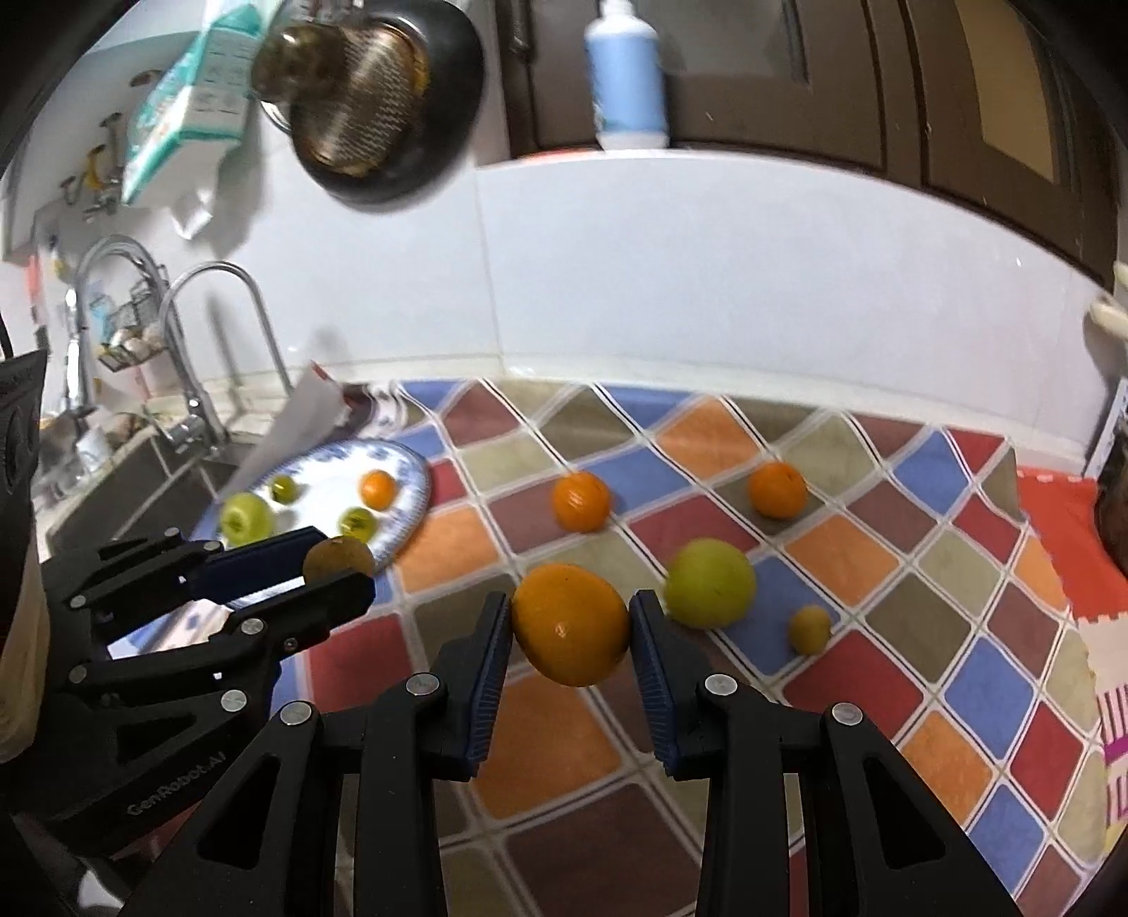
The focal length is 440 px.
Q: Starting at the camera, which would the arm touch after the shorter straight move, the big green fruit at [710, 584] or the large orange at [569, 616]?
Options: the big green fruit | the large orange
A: the large orange
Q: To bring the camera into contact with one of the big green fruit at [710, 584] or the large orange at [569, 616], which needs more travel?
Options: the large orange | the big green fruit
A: the big green fruit
